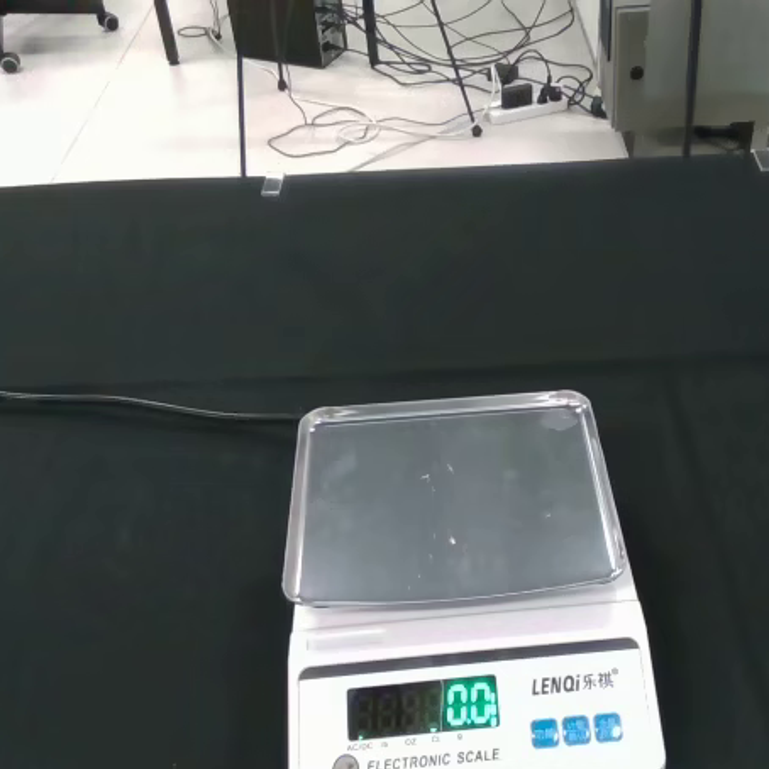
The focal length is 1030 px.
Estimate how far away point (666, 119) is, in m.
2.304
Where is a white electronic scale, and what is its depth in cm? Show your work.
Pixel: (470, 668)
Endpoints: (295, 614), (635, 590)
Size in pixels = √((635 - 295)² + (614 - 590)²) = 341 px
Physical size ≈ 18.3 cm
Distance from the camera = focal length × physical size / size in pixels = 1030 × 18.3 / 341 = 55.3 cm
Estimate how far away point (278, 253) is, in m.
0.934
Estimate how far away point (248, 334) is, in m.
0.841
